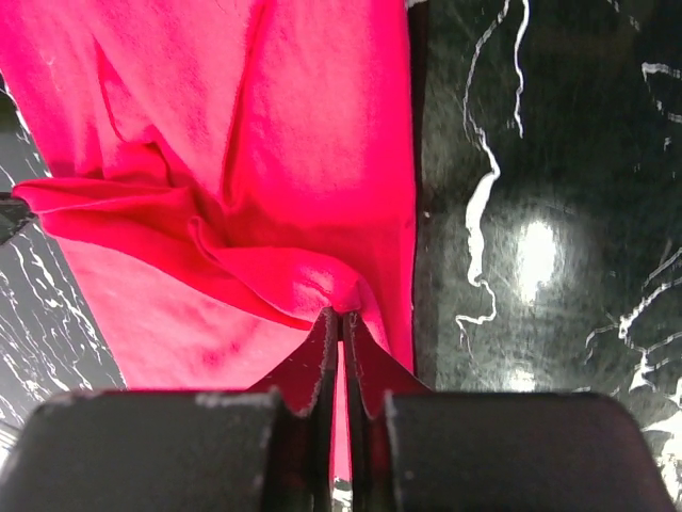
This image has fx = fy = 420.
The real-world distance between the spot at (530, 17) and the spot at (268, 170) is approximately 111 mm.
The spot at (180, 63) and the spot at (7, 153) differ in depth, and the closer of them is the spot at (180, 63).
Between the spot at (530, 17) and the spot at (268, 170), the one that comes first in depth is the spot at (530, 17).
Looking through the camera, the spot at (295, 274) is about 175 mm away.
From where the picture was taken, the spot at (517, 108) is about 136 mm away.
From the viewpoint of this photo, the spot at (234, 208) is 196 mm away.
